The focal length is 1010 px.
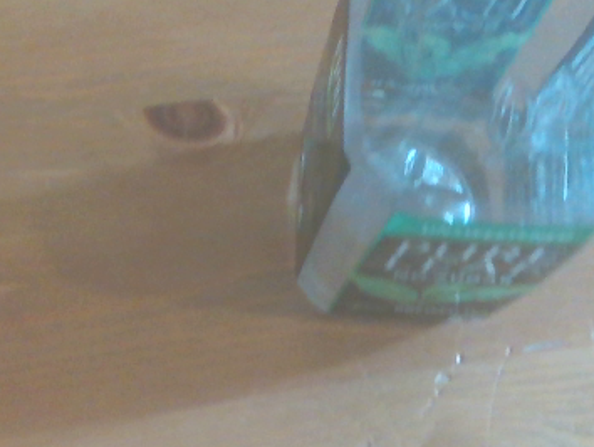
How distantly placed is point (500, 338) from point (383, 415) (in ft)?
0.143

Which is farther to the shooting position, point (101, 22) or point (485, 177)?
point (101, 22)

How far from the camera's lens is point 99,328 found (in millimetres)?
296

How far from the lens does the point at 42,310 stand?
11.66 inches

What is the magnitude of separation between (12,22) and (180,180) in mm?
75

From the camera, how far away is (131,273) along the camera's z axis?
303 millimetres

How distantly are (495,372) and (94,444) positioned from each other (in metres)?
0.120

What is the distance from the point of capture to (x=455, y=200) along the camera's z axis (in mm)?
224

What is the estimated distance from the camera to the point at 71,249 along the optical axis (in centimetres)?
30.3

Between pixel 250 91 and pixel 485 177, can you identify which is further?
pixel 250 91

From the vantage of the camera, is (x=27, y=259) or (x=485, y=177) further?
(x=27, y=259)

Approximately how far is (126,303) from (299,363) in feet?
0.179

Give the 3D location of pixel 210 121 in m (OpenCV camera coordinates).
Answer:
(-0.027, -0.032, 0.321)

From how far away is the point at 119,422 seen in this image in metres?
0.288

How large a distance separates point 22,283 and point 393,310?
4.32 inches

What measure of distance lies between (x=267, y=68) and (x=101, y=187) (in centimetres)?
6.6

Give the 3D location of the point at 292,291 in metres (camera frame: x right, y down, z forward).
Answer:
(-0.001, 0.021, 0.306)

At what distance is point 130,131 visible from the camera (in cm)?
31.7

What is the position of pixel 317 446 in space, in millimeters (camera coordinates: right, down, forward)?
(6, 65, 293)

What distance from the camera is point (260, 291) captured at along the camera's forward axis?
12.02 inches

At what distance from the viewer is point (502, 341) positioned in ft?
1.013
